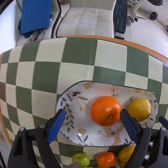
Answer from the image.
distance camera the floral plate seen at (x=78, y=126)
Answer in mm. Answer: Around 171 millimeters
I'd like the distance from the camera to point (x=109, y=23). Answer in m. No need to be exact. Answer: Around 0.46 meters
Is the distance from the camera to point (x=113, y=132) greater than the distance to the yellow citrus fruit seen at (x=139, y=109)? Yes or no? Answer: Yes
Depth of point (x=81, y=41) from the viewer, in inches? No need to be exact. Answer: Around 7 inches
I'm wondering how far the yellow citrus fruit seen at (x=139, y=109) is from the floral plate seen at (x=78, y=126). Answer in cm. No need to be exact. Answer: Around 14 centimeters
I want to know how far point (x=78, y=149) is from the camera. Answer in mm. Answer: Around 181 millimeters
